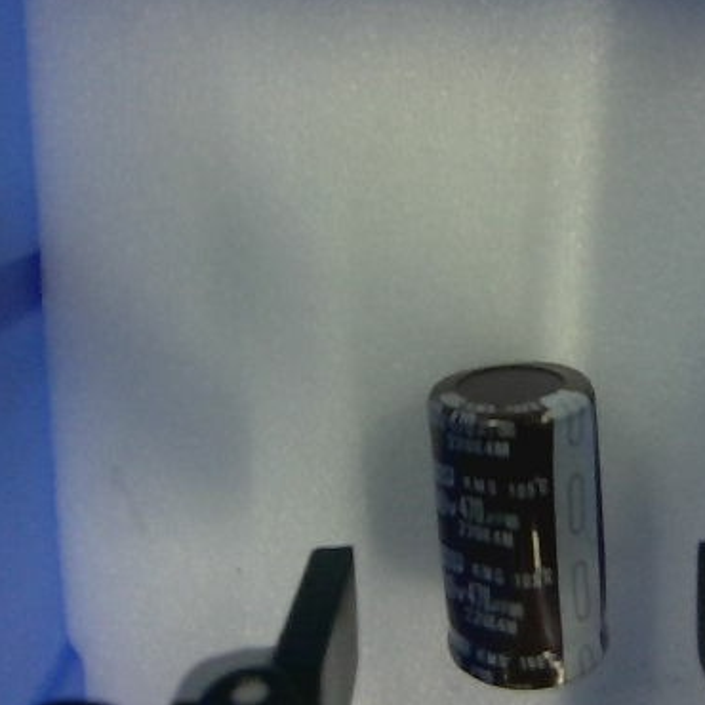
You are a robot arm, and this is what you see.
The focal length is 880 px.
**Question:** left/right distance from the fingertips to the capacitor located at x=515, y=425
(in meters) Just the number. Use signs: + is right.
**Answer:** -0.002

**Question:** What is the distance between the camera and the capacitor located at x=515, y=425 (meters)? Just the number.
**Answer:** 0.155

